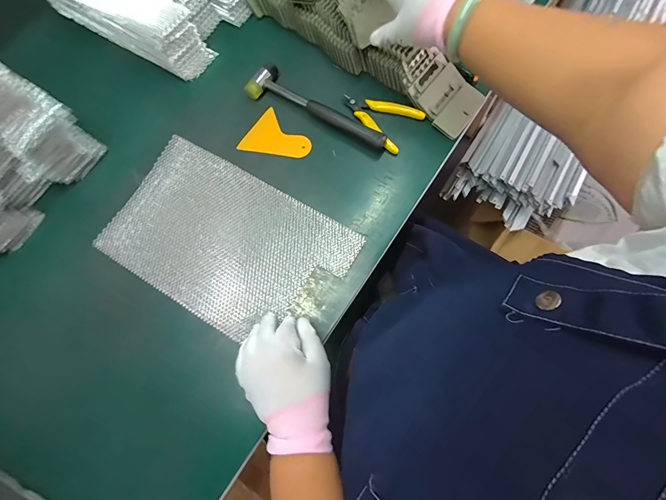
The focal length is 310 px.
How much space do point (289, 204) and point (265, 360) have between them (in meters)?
0.210

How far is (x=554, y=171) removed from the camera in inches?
20.04

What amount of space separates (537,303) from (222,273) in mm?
360

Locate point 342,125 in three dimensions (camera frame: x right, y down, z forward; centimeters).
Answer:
(1.5, -18.2, 45.2)

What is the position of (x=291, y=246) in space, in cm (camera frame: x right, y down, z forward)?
(-5.7, -0.5, 42.5)

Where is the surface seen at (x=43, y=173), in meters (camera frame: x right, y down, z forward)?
(-0.409, -0.108, 0.437)

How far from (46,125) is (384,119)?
447 mm

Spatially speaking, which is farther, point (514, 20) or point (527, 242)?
point (527, 242)

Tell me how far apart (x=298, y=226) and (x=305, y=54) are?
0.301 m

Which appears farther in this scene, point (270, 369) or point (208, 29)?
point (208, 29)

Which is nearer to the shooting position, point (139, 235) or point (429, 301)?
point (429, 301)

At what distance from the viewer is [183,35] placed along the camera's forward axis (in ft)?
1.580

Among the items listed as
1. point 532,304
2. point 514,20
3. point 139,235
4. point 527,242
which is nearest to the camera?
point 532,304

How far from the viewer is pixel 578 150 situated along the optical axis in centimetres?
30.7

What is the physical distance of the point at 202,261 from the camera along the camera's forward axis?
0.429 meters

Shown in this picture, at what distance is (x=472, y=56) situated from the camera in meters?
0.340

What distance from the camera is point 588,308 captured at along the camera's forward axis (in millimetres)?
181

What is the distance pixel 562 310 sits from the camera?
0.633 ft

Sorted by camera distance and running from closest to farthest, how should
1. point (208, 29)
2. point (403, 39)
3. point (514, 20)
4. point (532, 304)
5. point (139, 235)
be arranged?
1. point (532, 304)
2. point (514, 20)
3. point (403, 39)
4. point (139, 235)
5. point (208, 29)

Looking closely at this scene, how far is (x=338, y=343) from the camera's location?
433 millimetres

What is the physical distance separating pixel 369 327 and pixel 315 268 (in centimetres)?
10.4

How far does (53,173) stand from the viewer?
446 millimetres

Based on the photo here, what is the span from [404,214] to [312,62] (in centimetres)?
30.0
